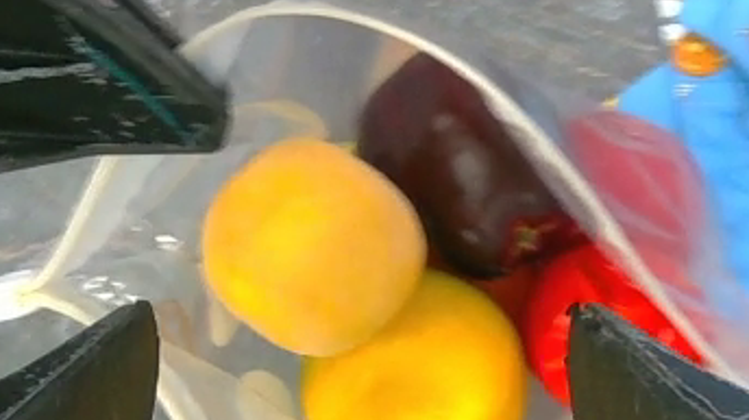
Zoomed in at the bottom of this image and scrolling up, which of the yellow fruit @ (x=314, y=249) or the red fruit @ (x=430, y=133) comes into view first? Format: JSON
Answer: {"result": "the yellow fruit"}
If this picture were rotated 90 degrees counterclockwise, which of the yellow fruit @ (x=314, y=249) or the red fruit @ (x=430, y=133) would be further left? Format: JSON
Answer: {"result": "the red fruit"}
Would the left-right distance between the red fruit @ (x=430, y=133) and the yellow fruit @ (x=314, y=249) start shrinking if the red fruit @ (x=430, y=133) rolled toward the right of the picture? Format: JSON
Answer: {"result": "no"}
